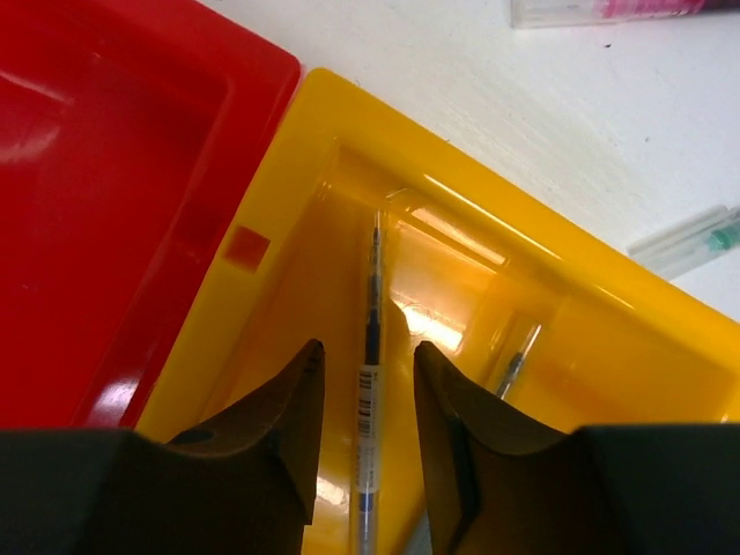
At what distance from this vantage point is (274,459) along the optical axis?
2.93 inches

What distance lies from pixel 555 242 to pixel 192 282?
0.391ft

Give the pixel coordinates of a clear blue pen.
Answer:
(372, 289)

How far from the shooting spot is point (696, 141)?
6.69 inches

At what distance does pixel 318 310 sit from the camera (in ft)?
0.529

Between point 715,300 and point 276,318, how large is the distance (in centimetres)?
17.1

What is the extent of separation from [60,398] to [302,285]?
0.308 ft

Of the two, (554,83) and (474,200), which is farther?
(554,83)

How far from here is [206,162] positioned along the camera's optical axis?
15.1 centimetres

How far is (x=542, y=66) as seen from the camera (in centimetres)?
16.0

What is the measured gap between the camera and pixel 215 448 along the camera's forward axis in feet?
0.213

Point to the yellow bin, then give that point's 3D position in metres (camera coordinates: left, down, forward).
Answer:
[486,221], at (-0.023, -0.012, 0.094)

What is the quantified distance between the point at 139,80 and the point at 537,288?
15.2 centimetres

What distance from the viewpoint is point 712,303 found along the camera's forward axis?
0.179 meters

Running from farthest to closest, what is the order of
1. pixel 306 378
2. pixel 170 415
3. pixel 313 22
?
pixel 313 22
pixel 306 378
pixel 170 415

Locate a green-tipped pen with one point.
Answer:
(694, 238)

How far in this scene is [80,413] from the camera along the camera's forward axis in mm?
159

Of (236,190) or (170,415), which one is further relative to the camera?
(236,190)

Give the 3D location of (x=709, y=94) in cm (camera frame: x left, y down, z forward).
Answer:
(-12.5, -7.0, 16.8)

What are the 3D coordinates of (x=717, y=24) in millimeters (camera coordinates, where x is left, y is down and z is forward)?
(-125, -93, 164)
